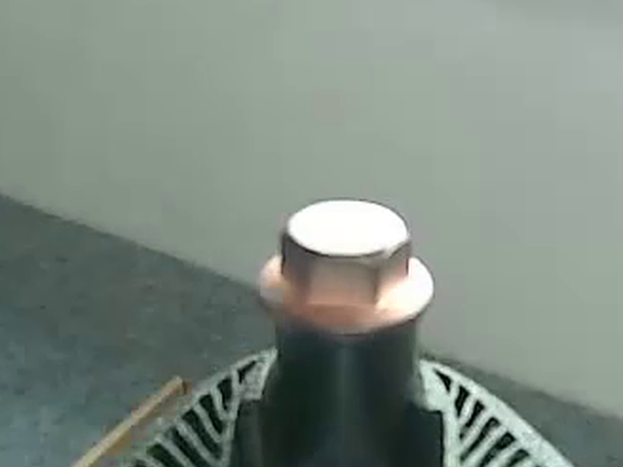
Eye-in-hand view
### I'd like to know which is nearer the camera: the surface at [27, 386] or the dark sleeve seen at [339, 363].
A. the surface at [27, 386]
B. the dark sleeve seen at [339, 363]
B

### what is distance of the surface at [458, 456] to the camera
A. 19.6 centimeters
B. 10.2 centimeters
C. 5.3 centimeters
B

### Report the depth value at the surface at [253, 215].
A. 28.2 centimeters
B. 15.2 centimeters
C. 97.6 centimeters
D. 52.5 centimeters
D

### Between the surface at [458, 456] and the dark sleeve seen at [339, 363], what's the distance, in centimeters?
1.8 centimeters.

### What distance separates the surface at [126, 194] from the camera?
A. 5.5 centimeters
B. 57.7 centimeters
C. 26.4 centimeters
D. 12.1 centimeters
B

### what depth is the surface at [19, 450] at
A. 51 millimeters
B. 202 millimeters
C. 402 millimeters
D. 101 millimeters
C

